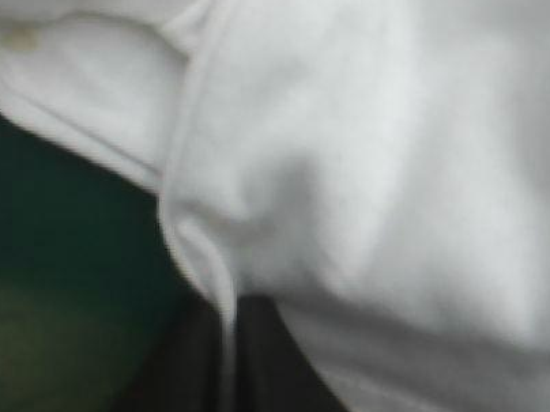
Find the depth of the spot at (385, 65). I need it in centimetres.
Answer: 11.1 centimetres
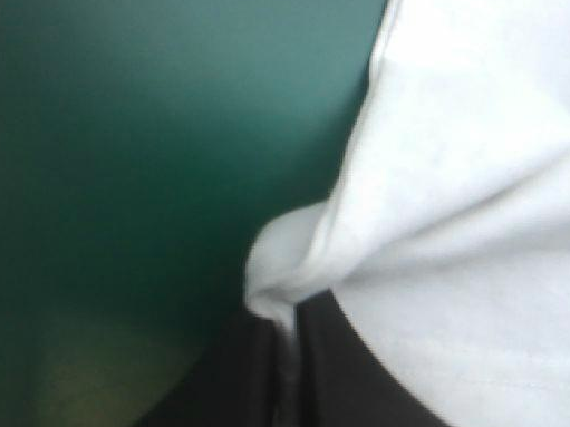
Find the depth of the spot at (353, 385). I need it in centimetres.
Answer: 7.9 centimetres
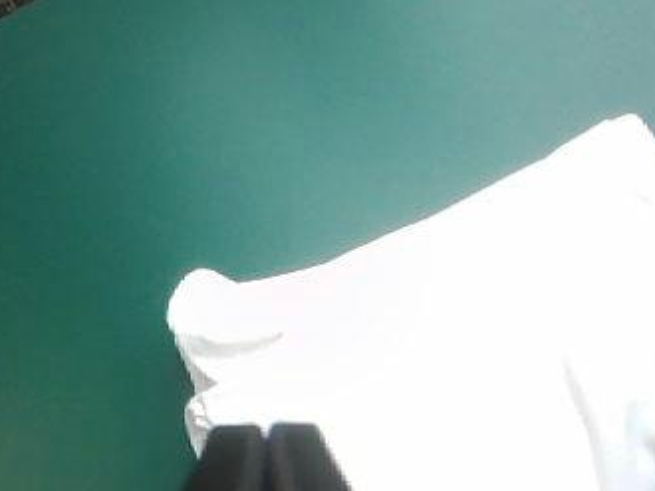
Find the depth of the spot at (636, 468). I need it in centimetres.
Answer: 43.6 centimetres
